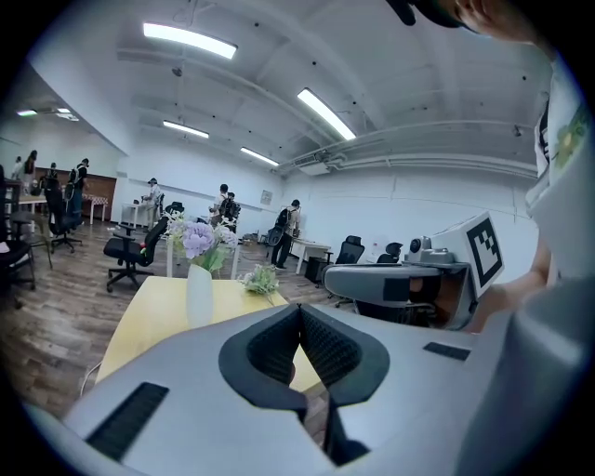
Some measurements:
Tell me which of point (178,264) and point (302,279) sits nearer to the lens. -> point (178,264)
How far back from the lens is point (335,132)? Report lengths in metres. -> 3.28
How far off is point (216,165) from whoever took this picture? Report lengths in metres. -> 4.61
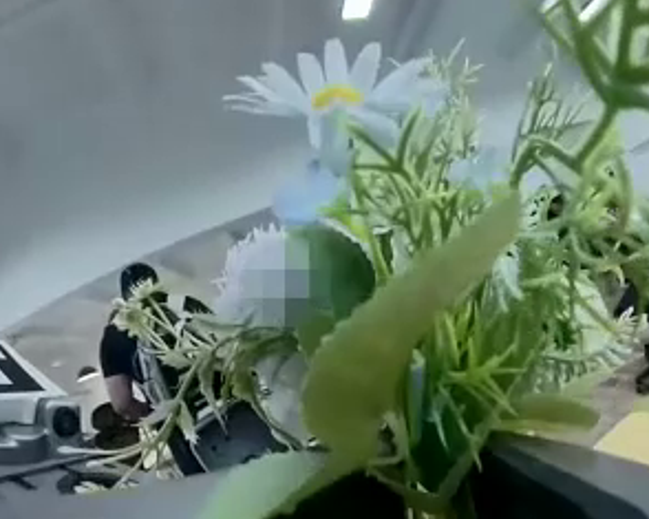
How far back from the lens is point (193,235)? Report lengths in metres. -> 3.07
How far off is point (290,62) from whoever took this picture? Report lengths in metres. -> 3.41
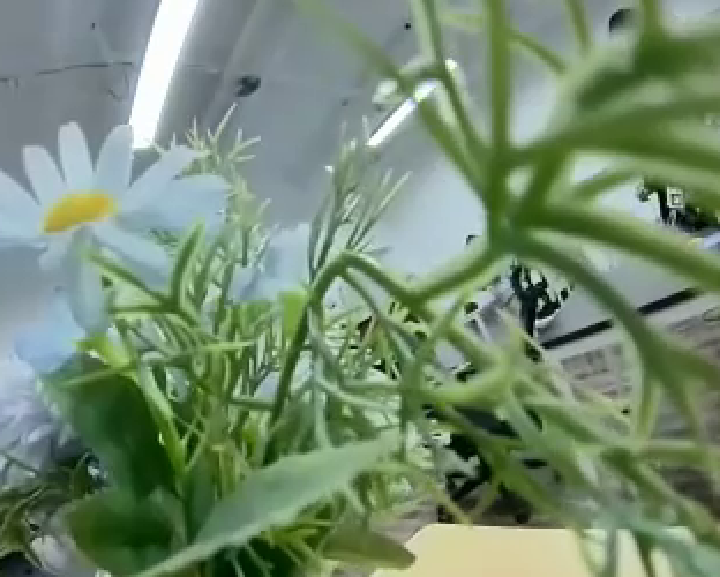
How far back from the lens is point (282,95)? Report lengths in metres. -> 3.77
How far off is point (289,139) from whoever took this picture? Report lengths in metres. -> 4.42
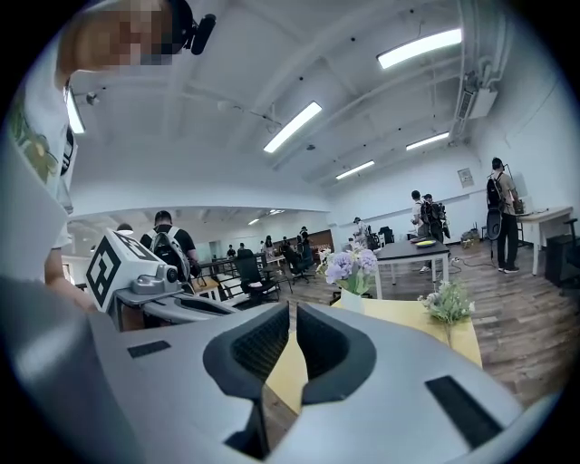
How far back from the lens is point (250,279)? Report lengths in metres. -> 2.61
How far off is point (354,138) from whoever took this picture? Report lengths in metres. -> 3.28
